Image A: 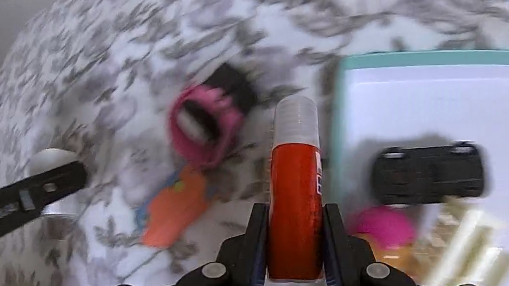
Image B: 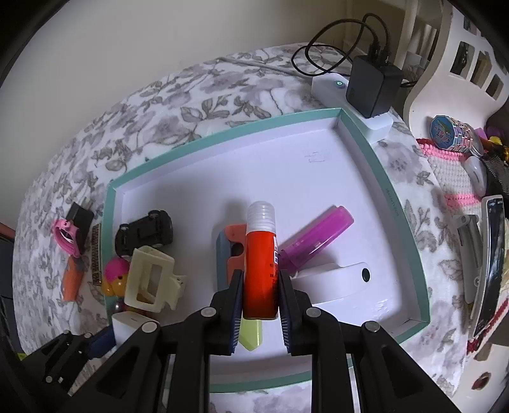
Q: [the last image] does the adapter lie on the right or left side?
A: Right.
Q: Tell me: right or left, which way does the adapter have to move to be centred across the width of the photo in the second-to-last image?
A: Right.
